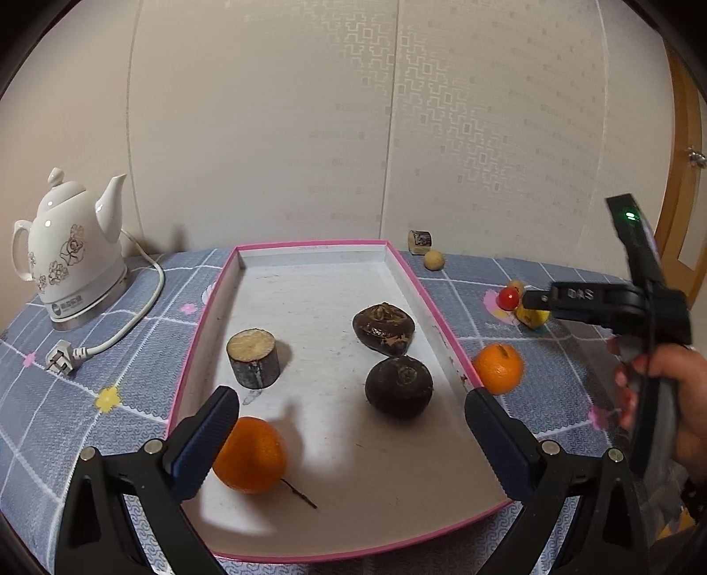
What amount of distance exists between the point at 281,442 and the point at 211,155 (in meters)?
0.359

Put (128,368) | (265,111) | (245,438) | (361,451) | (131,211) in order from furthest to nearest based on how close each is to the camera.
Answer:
(131,211) → (265,111) → (128,368) → (361,451) → (245,438)

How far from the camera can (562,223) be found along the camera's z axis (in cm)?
35.6

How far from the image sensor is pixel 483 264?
366 millimetres

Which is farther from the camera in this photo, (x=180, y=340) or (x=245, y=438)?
(x=180, y=340)

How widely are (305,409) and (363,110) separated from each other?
1.096 feet

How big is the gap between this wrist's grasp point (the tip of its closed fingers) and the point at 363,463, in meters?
0.057

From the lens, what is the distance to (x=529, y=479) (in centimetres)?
5.2

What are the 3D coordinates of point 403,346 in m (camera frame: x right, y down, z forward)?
(0.040, 0.029, 0.203)

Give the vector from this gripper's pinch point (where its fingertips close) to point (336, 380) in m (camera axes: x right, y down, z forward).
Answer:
(-0.011, 0.017, 0.060)

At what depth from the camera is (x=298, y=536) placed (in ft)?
0.333

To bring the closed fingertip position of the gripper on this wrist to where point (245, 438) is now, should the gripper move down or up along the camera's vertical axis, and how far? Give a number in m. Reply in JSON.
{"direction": "down", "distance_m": 0.028}

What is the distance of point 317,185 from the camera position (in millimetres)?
333

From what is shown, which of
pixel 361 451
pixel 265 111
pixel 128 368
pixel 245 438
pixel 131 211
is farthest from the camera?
pixel 131 211

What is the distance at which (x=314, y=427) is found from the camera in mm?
159

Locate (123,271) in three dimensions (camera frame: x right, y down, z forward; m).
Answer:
(-0.319, -0.051, 0.279)

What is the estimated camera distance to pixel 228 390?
96 mm

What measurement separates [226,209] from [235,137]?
0.105m

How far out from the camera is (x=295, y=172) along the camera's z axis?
320 mm

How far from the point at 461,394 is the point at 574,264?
460 mm

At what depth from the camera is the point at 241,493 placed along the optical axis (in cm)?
11.7

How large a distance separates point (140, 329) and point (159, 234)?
0.719ft

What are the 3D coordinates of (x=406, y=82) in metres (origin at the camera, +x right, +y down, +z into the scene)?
(0.070, -0.284, 0.249)

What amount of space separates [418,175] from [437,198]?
0.141 feet

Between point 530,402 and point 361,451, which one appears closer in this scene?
point 361,451

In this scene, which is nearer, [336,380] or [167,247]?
[336,380]

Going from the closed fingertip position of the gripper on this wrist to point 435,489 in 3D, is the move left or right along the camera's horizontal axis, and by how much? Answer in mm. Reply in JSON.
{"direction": "right", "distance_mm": 49}
